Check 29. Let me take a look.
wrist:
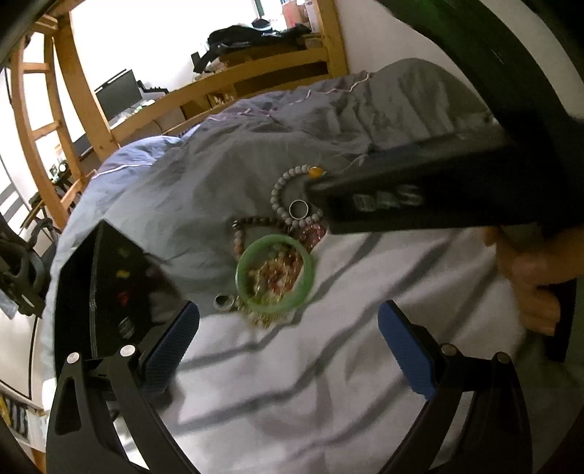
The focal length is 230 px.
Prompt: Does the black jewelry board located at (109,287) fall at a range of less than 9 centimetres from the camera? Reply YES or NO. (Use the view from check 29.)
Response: NO

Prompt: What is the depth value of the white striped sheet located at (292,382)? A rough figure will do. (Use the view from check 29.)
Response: 13 centimetres

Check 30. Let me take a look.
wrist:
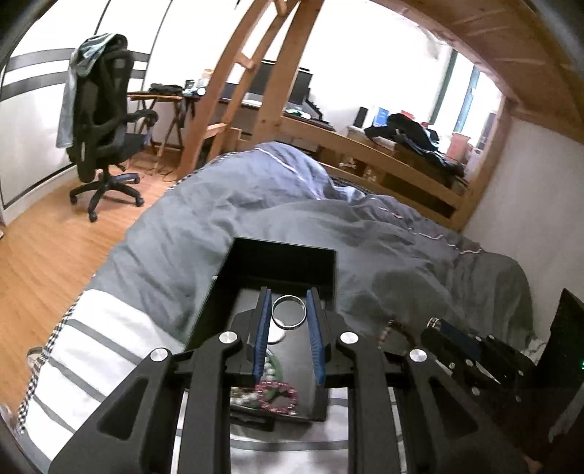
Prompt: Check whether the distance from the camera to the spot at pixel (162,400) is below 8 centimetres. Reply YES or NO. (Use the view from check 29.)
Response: NO

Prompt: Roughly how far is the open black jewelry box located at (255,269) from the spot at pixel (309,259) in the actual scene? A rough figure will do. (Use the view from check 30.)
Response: 7 centimetres

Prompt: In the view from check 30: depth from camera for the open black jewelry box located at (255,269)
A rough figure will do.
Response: 27 centimetres

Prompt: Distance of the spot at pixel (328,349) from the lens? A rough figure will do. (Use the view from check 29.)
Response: 14 centimetres

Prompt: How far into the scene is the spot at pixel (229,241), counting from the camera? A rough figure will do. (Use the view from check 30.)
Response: 30 centimetres

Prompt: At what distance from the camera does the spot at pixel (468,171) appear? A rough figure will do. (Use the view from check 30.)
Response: 93 centimetres

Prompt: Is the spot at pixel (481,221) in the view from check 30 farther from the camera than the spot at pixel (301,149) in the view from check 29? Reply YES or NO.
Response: YES

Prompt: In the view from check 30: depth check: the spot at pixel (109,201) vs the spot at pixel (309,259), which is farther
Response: the spot at pixel (109,201)

